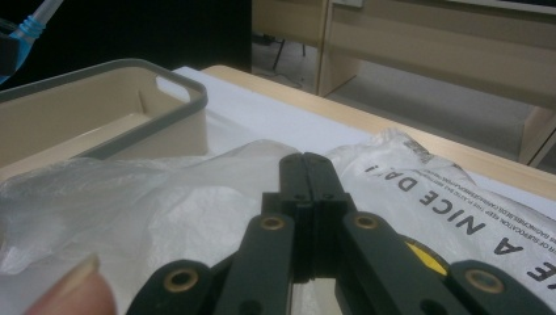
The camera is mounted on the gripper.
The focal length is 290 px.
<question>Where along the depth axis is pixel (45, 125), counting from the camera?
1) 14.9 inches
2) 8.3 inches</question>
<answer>1</answer>
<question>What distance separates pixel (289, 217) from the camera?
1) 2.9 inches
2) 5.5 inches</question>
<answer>1</answer>
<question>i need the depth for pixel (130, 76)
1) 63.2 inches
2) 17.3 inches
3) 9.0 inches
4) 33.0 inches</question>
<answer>2</answer>
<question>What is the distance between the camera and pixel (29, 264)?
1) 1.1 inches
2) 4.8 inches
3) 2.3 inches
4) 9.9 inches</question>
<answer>4</answer>
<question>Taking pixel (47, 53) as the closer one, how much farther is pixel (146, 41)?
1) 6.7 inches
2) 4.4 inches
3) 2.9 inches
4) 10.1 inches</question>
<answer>4</answer>
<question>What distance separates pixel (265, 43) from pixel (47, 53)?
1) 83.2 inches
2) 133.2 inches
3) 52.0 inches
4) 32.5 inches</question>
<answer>1</answer>
